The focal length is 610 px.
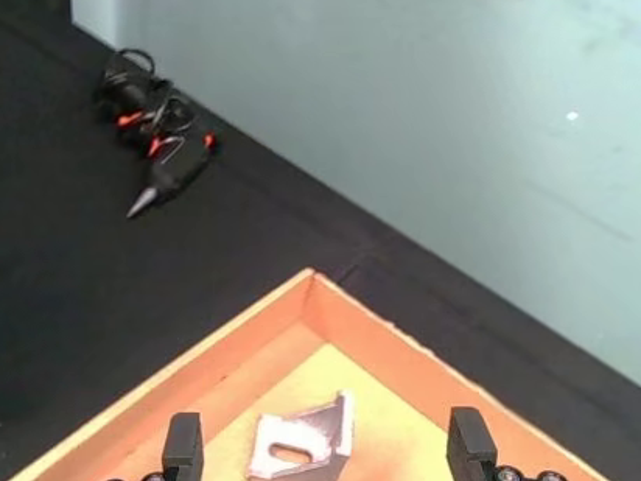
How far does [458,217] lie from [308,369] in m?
0.463

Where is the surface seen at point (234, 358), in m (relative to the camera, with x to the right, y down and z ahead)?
(-0.047, 0.064, 0.331)

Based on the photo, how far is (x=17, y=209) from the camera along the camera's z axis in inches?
15.44

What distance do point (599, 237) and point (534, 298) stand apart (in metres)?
0.115

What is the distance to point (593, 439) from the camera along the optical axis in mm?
373

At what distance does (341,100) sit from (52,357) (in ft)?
1.877

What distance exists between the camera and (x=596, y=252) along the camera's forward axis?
68.3 centimetres

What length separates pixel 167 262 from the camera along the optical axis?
0.393 m

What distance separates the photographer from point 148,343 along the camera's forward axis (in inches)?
13.45

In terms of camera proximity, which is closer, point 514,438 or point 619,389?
point 514,438

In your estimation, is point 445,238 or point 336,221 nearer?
point 336,221

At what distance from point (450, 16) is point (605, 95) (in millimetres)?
182

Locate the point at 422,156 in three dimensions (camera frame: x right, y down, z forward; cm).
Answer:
(12.5, -10.5, 76.5)

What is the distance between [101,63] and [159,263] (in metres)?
0.275

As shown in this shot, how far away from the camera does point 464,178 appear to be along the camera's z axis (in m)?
0.741

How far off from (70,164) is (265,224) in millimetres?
152

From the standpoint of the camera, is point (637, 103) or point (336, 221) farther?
point (637, 103)

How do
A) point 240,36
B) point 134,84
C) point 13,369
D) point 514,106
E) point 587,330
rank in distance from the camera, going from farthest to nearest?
point 240,36, point 587,330, point 514,106, point 134,84, point 13,369

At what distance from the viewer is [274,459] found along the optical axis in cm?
30.2

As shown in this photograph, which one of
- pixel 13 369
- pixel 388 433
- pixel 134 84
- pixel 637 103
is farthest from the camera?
pixel 637 103

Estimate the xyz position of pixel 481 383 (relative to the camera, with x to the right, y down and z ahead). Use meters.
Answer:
(0.097, 0.087, 0.383)

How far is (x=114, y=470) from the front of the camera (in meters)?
0.280

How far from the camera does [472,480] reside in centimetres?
14.7
